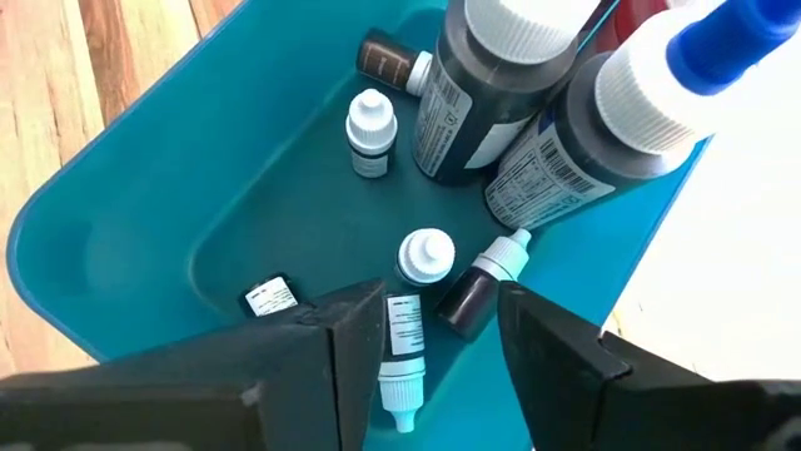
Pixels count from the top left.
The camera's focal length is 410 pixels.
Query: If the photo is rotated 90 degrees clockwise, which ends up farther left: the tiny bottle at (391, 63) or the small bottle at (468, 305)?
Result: the small bottle
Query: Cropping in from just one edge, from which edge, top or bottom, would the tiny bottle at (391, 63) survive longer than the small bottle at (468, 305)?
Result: bottom
